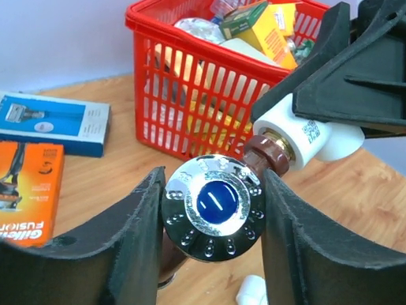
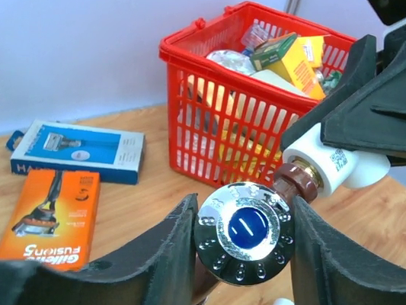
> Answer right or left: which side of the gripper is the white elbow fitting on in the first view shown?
Right.
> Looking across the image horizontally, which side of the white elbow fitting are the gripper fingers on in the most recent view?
Left.
